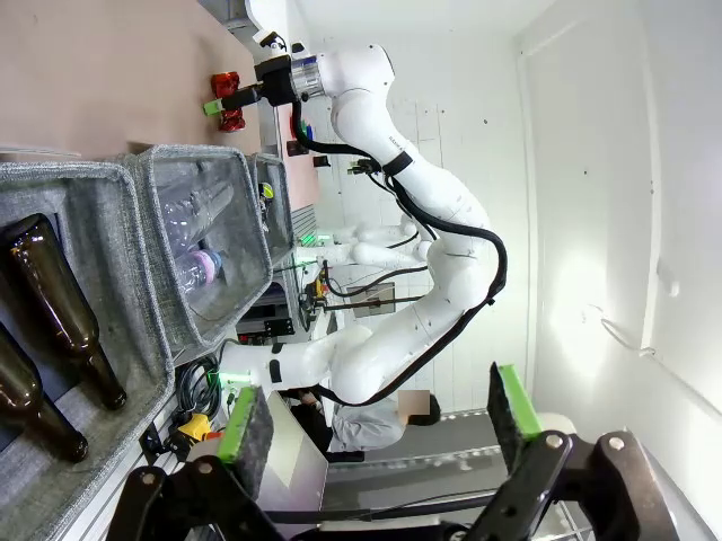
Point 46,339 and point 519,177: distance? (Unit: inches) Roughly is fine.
144 in

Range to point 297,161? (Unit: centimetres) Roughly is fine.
211 cm

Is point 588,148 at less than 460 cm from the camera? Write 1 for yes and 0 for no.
1

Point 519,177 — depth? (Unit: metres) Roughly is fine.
3.38 m

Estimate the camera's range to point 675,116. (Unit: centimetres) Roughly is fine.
152 cm

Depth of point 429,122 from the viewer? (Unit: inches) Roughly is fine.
131 in

